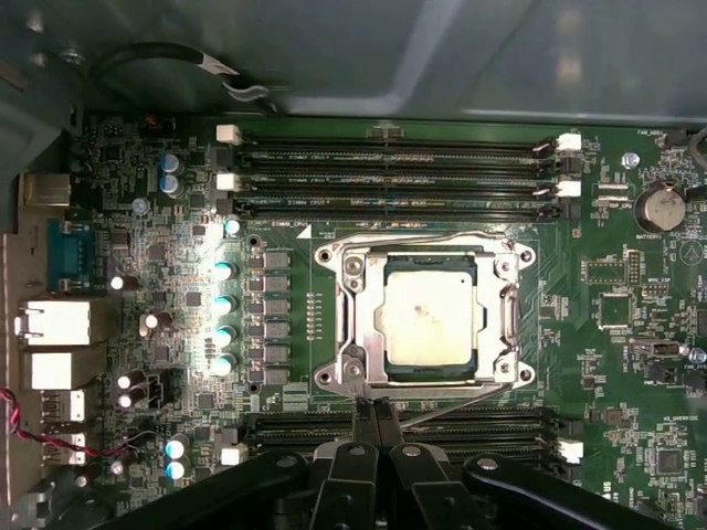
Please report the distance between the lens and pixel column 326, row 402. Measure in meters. about 0.203 m
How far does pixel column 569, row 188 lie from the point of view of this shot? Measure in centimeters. about 19.1 cm
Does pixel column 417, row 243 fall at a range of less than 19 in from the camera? yes
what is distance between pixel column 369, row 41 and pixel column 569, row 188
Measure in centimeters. about 10.8 cm
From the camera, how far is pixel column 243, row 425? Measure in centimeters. about 18.8 cm
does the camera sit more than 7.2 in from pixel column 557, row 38 no
